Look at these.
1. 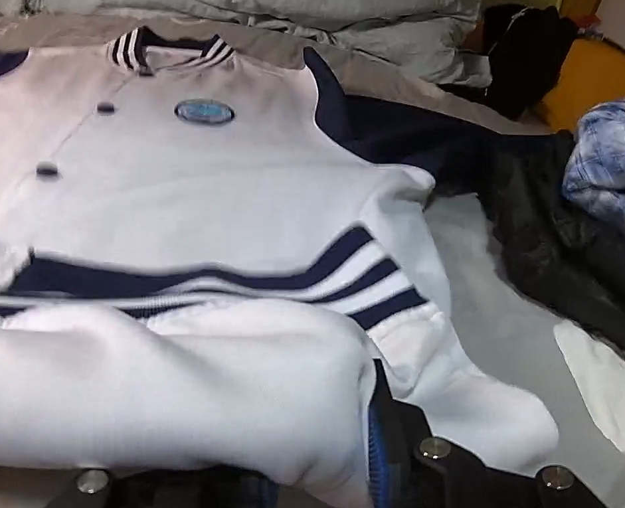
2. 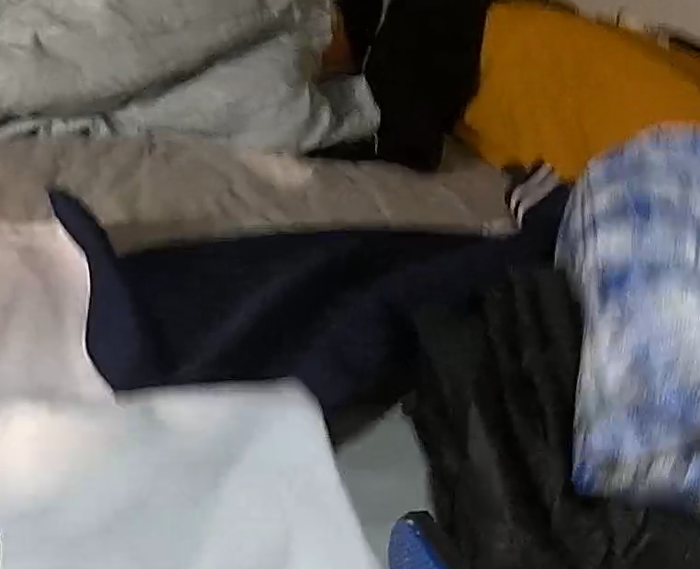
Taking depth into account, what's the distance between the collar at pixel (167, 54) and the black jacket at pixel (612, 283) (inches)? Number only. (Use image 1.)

22.0

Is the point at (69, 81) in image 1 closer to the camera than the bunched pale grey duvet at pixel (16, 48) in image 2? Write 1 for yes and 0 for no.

1

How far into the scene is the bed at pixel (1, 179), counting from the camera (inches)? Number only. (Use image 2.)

18.2

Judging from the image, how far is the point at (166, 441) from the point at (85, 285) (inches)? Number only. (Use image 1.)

5.7

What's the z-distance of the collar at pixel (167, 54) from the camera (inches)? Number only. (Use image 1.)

19.0

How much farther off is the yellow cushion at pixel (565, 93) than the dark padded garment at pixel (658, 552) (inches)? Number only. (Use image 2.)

18.9

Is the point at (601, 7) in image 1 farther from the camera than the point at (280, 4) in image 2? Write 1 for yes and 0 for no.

1

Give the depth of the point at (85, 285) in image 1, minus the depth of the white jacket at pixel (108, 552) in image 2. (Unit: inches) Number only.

1.1

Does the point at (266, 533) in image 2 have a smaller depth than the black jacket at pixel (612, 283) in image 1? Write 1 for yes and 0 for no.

1

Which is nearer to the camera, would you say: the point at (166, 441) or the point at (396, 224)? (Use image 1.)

point at (166, 441)

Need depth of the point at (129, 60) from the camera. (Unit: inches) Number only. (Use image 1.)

17.6

